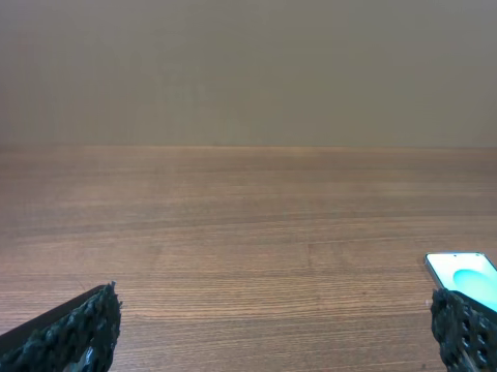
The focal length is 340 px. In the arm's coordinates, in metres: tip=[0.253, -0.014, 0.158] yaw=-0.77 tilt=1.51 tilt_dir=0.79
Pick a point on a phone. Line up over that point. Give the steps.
Phone: pixel (465, 273)
Spot straight below the gripper: below the picture
Error right in the picture ≈ 0.199 m
Error up in the picture ≈ 0.193 m
Picture right, in the arm's axes = (cos(yaw), sin(yaw)) = (cos(-0.77), sin(-0.77)) = (0.718, -0.696)
Picture up, in the arm's axes = (-sin(yaw), cos(yaw)) = (0.696, 0.718)
Move = error right * picture right + error up * picture up = 0.199 * (0.718, -0.696) + 0.193 * (0.696, 0.718) = (0.277, 0.000) m
Goal = tip + move = (0.253, -0.014) + (0.277, 0.000) = (0.530, -0.014) m
Distance to move = sqrt(0.277^2 + 0.000^2) = 0.277 m
Lined up before the move (within 0.02 m)? 0.277 >= 0.02, so no
